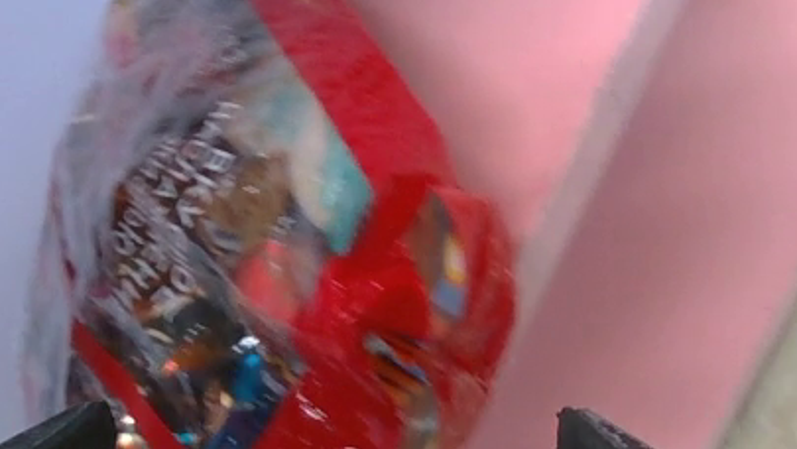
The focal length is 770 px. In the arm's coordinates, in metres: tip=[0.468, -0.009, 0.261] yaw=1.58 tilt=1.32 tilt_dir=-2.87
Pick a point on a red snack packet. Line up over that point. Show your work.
Red snack packet: pixel (276, 282)
Going straight down, the gripper lands at: (332, 424)
Gap right in the image ≈ -0.008 m
Gap up in the image ≈ 0.029 m
Image right, in the arm's axes = (cos(yaw), sin(yaw)) = (cos(1.58), sin(1.58)) = (-0.009, 1.000)
Image up, in the arm's axes = (-sin(yaw), cos(yaw)) = (-1.000, -0.009)
Move = gap right × image right + gap up × image up = -0.008 × (-0.009, 1.000) + 0.029 × (-1.000, -0.009) = (-0.029, -0.008) m
Target = tip + move = (0.468, -0.009) + (-0.029, -0.008) = (0.439, -0.017) m
Length of the move = √((-0.029)² + (-0.008)²) = 0.030 m
Lined up already (within 0.02 m)? 0.030 ≥ 0.02, so no
